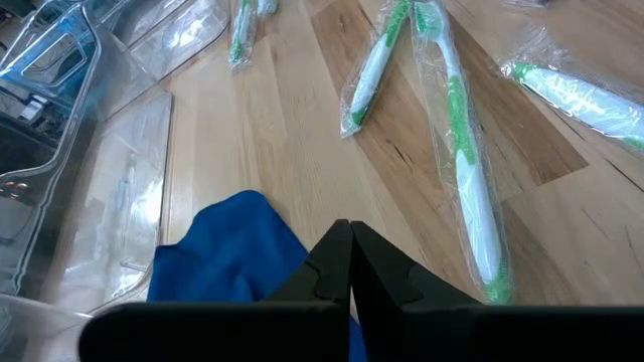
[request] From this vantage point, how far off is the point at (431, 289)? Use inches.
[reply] The point at (431, 289) sits about 2.5 in away.
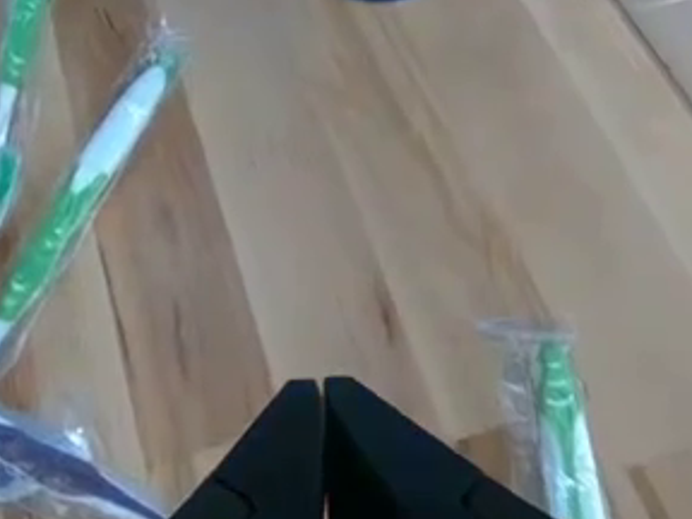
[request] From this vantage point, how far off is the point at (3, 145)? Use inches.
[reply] The point at (3, 145) sits about 10.6 in away.
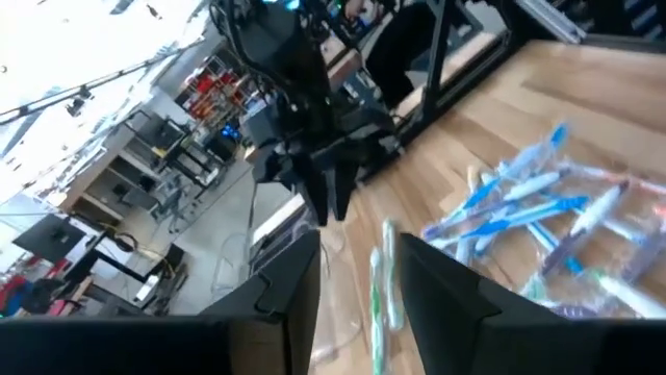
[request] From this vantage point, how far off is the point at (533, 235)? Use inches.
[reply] The point at (533, 235) sits about 14.3 in away.
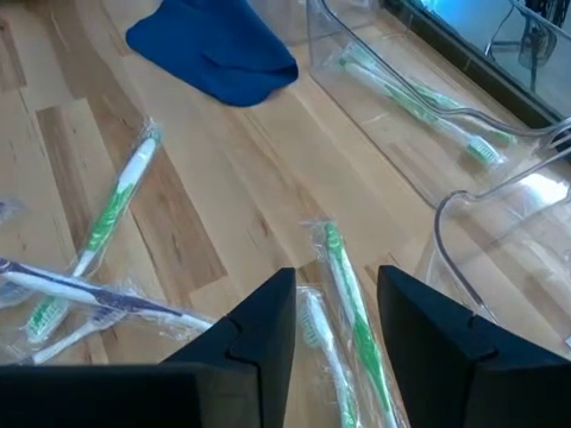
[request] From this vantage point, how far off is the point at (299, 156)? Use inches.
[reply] The point at (299, 156) sits about 13.0 in away.
